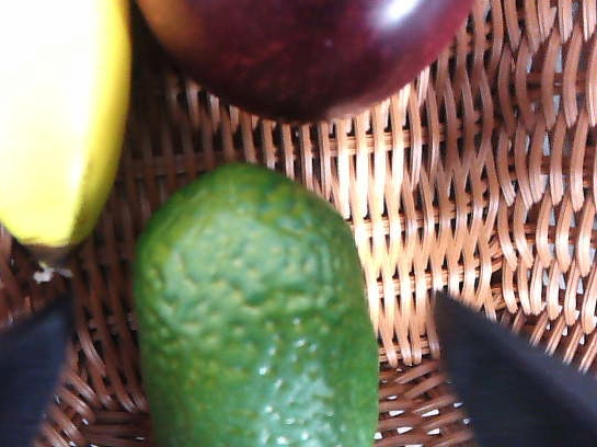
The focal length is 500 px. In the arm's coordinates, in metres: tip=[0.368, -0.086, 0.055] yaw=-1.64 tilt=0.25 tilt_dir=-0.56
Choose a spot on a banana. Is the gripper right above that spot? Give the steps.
Banana: at (29, 73)
Going straight down, the gripper lands at: (258, 304)
Offset right in the image ≈ -0.046 m
Offset up in the image ≈ 0.055 m
Image right, in the arm's axes = (cos(yaw), sin(yaw)) = (cos(-1.64), sin(-1.64)) = (-0.069, -0.998)
Image up, in the arm's axes = (-sin(yaw), cos(yaw)) = (0.998, -0.069)
Move = offset right · image right + offset up · image up = -0.046 · (-0.069, -0.998) + 0.055 · (0.998, -0.069) = (0.058, 0.042) m
Goal = tip + move = (0.368, -0.086) + (0.058, 0.042) = (0.426, -0.044) m
Distance to move = √(0.058² + 0.042²) = 0.072 m
Lined up (within 0.02 m)? 0.072 ≥ 0.02, so no
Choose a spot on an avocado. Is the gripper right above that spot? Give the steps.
Avocado: at (253, 316)
Going straight down, the gripper lands at: (258, 304)
Offset right in the image ≈ -0.005 m
Offset up in the image ≈ 0.010 m, ignoring height (the point only appears below the landing spot because of the viewpoint)
Image right, in the arm's axes = (cos(yaw), sin(yaw)) = (cos(-1.64), sin(-1.64)) = (-0.069, -0.998)
Image up, in the arm's axes = (-sin(yaw), cos(yaw)) = (0.998, -0.069)
Move = offset right · image right + offset up · image up = -0.005 · (-0.069, -0.998) + 0.010 · (0.998, -0.069) = (0.010, 0.004) m
Goal = tip + move = (0.368, -0.086) + (0.010, 0.004) = (0.378, -0.082) m
Distance to move = √(0.010² + 0.004²) = 0.011 m
Lined up (within 0.02 m)? 0.011 < 0.02, so yes
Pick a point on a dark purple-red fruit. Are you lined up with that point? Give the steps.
Dark purple-red fruit: at (312, 10)
Going straight down, the gripper lands at: (258, 304)
Offset right in the image ≈ 0.005 m
Offset up in the image ≈ 0.062 m
Image right, in the arm's axes = (cos(yaw), sin(yaw)) = (cos(-1.64), sin(-1.64)) = (-0.069, -0.998)
Image up, in the arm's axes = (-sin(yaw), cos(yaw)) = (0.998, -0.069)
Move = offset right · image right + offset up · image up = 0.005 · (-0.069, -0.998) + 0.062 · (0.998, -0.069) = (0.062, -0.009) m
Goal = tip + move = (0.368, -0.086) + (0.062, -0.009) = (0.430, -0.095) m
Distance to move = √(0.062² + (-0.009)²) = 0.063 m
Lined up (within 0.02 m)? 0.063 ≥ 0.02, so no
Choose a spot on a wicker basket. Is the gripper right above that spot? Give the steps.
Wicker basket: at (466, 194)
Going straight down, the gripper lands at: (258, 304)
Offset right in the image ≈ 0.067 m
Offset up in the image ≈ 0.022 m
Image right, in the arm's axes = (cos(yaw), sin(yaw)) = (cos(-1.64), sin(-1.64)) = (-0.069, -0.998)
Image up, in the arm's axes = (-sin(yaw), cos(yaw)) = (0.998, -0.069)
Move = offset right · image right + offset up · image up = 0.067 · (-0.069, -0.998) + 0.022 · (0.998, -0.069) = (0.017, -0.068) m
Goal = tip + move = (0.368, -0.086) + (0.017, -0.068) = (0.385, -0.154) m
Distance to move = √(0.017² + (-0.068)²) = 0.070 m
Lined up (within 0.02 m)? 0.070 ≥ 0.02, so no
